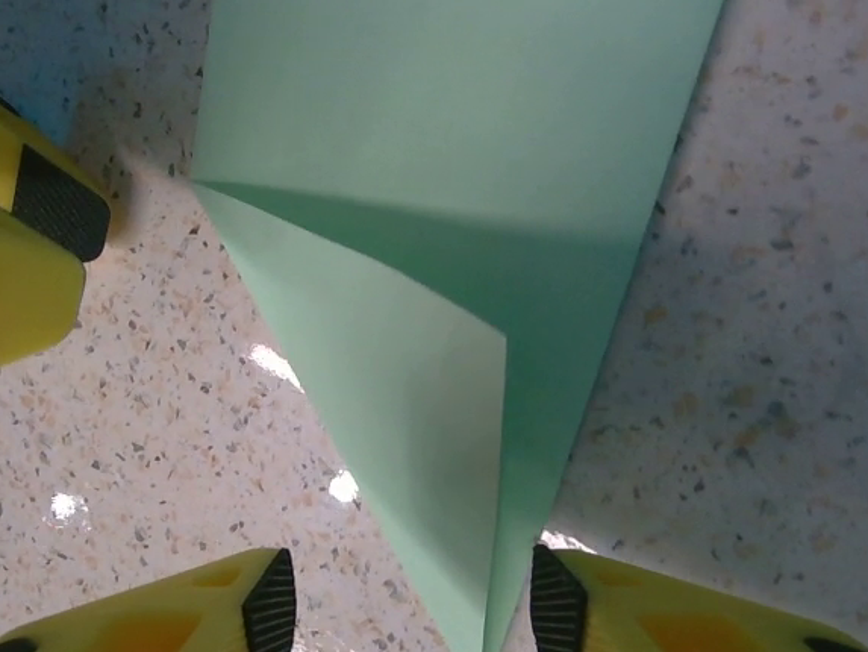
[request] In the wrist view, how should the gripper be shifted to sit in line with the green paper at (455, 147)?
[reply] Right by 0.8 cm / up by 5.8 cm
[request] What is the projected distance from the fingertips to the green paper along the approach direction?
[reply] 5.2 cm
